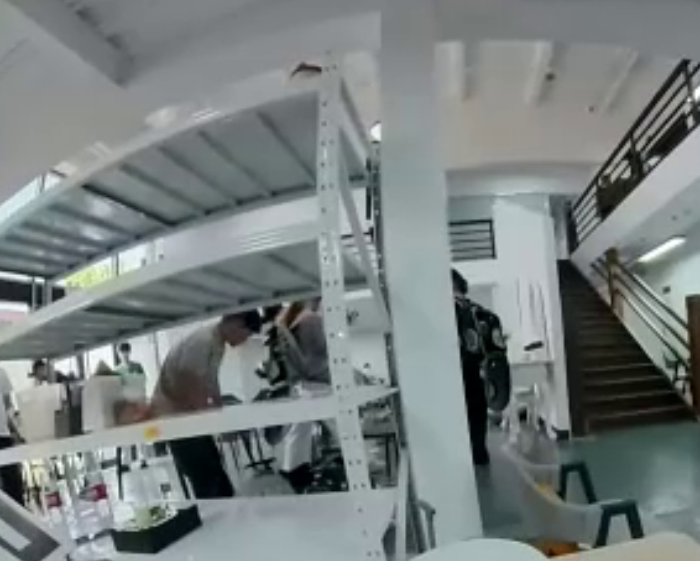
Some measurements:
Operator: how far is the spot at (293, 176) from the spot at (587, 401) in real life
Measure in feet. Just the number.
Robot: 10.1
Operator: Hey, which is nearer the camera, the spot at (436, 399) or the spot at (303, 411)?
Robot: spot at (303, 411)
Operator: Check which of the spot at (411, 156) and the spot at (587, 401) is farther from the camera.
Robot: spot at (587, 401)
Operator: The spot at (293, 176) and the spot at (456, 455): which one is nearer to the camera?
Robot: spot at (456, 455)
Operator: Depth to the spot at (411, 399), please. Measure in feet. Just the number.
Robot: 4.2
Operator: In three-dimensional space, how far apart are the spot at (436, 399) and the spot at (456, 455) in feet? Just the number.
Robot: 0.7
Operator: Next, the distance between the spot at (411, 156) and the spot at (303, 411). Measure in feet. Just the number.
Robot: 3.2
